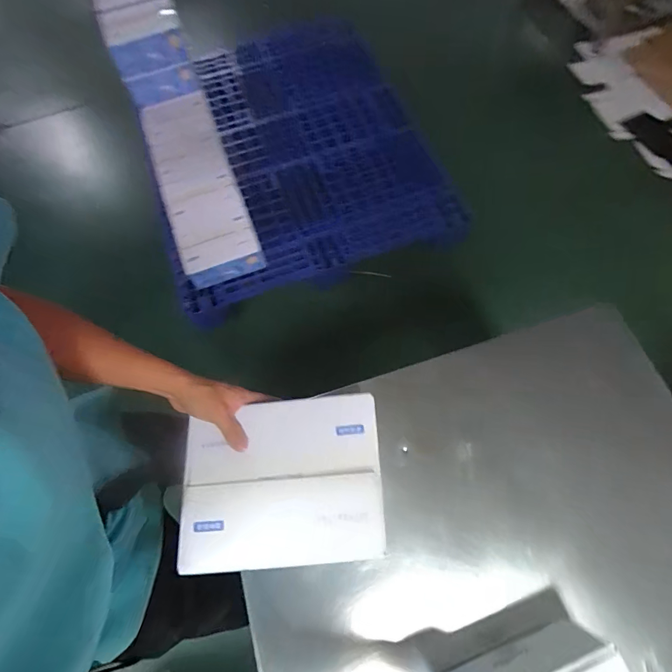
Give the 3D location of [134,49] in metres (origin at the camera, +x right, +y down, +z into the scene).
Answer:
(-0.632, -0.899, 1.245)

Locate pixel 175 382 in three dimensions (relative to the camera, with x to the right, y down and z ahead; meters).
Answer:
(-0.197, 0.057, 0.487)

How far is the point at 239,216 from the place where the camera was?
1311 mm

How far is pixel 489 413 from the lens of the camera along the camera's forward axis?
0.600 metres

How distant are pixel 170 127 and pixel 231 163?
9.86 inches

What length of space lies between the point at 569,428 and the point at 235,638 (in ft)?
3.902

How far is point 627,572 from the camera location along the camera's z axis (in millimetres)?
554

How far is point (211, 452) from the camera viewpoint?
0.509m

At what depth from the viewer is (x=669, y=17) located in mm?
1804

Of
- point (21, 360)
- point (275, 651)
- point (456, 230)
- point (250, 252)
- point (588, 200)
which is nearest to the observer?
point (21, 360)

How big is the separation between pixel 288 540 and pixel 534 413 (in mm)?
391

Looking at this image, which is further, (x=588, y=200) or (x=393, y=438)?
(x=588, y=200)

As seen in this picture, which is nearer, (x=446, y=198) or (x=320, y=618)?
(x=320, y=618)

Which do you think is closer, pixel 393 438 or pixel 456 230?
pixel 393 438

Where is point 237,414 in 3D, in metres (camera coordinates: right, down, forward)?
(-0.130, 0.104, 0.522)

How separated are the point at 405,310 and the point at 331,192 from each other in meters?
0.531

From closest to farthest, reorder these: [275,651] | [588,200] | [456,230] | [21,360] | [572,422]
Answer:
[21,360]
[275,651]
[572,422]
[456,230]
[588,200]

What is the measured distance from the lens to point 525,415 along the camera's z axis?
59.1cm

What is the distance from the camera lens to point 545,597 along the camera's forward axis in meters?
0.538

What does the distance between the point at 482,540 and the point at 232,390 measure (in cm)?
41.2

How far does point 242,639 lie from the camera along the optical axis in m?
1.203

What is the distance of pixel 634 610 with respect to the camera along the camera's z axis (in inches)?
21.38

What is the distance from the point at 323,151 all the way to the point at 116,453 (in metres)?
1.345
